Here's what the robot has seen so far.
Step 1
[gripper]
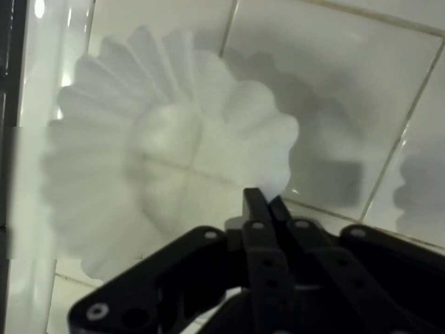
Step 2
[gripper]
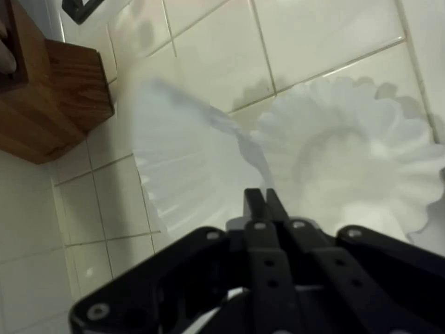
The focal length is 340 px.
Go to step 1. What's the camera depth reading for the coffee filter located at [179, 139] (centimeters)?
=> Depth: 21.4 cm.
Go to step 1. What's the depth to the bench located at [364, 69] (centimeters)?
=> Maybe 19.6 cm.
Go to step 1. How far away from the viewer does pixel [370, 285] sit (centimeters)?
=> Roughly 9.1 cm.
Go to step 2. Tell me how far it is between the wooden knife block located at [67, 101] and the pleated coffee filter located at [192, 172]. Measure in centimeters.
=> The distance is about 30.1 cm.
